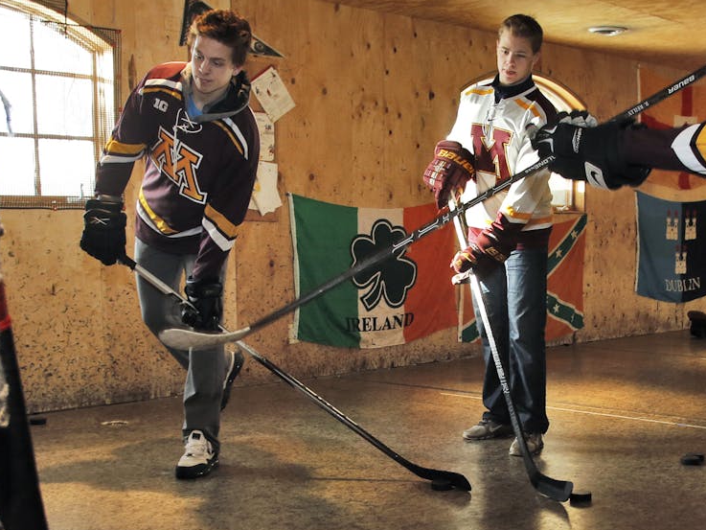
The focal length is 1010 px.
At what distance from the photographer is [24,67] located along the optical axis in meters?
4.49

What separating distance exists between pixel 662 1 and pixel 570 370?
2.18m

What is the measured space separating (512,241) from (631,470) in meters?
0.88

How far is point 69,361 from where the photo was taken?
14.9 feet

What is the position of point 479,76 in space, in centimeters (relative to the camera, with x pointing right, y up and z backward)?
(81, 121, -658)

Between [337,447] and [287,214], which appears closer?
[337,447]

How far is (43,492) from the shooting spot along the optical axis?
3.13 meters

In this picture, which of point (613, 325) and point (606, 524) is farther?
point (613, 325)

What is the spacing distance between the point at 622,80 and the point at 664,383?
129 inches

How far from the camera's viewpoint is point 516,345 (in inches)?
142

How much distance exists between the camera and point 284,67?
5435mm

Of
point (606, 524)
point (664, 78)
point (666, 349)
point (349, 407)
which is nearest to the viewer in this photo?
point (606, 524)

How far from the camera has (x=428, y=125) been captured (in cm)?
629

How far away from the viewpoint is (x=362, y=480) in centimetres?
317

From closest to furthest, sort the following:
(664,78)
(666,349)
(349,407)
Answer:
(349,407)
(666,349)
(664,78)

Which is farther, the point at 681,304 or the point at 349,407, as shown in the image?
the point at 681,304

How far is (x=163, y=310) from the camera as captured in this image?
336 cm

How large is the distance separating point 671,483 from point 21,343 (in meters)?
2.75

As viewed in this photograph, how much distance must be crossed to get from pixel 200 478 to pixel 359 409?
1369 mm

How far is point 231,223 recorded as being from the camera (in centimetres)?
328

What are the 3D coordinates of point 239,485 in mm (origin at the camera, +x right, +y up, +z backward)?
(-354, -685, -3110)

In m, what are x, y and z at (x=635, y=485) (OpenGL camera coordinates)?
(0.88, -0.69, -3.10)

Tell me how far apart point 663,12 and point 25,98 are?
12.5 feet
